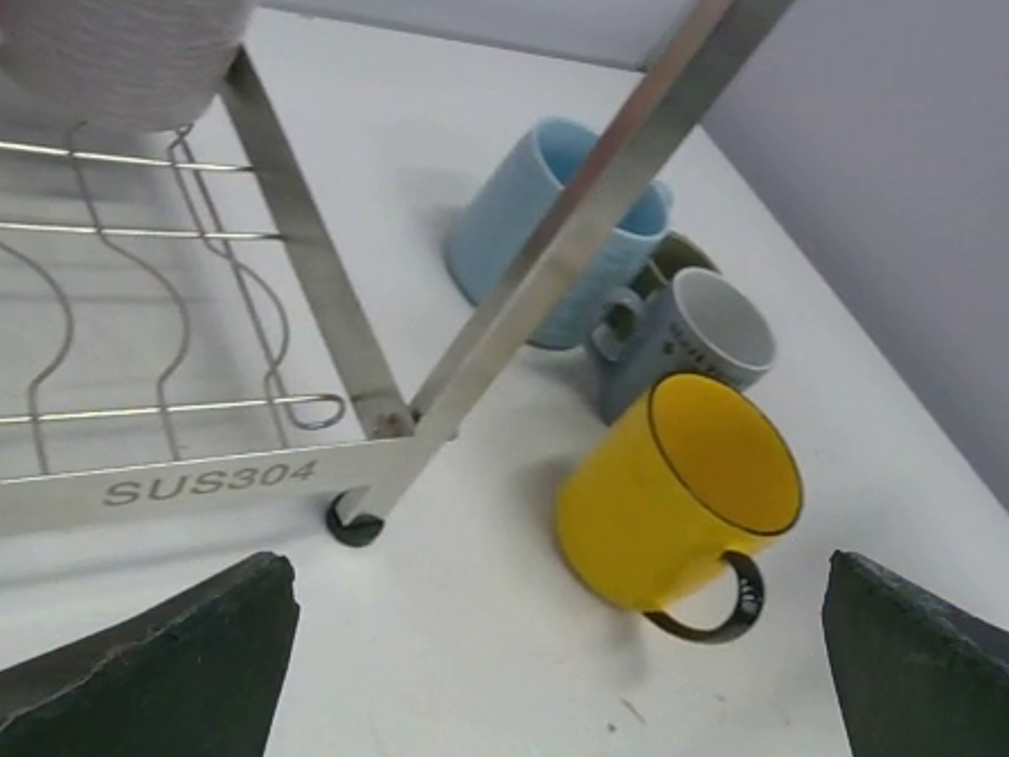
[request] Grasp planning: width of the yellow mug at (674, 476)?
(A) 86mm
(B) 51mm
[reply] A
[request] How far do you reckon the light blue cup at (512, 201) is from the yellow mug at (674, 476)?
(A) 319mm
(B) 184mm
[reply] B
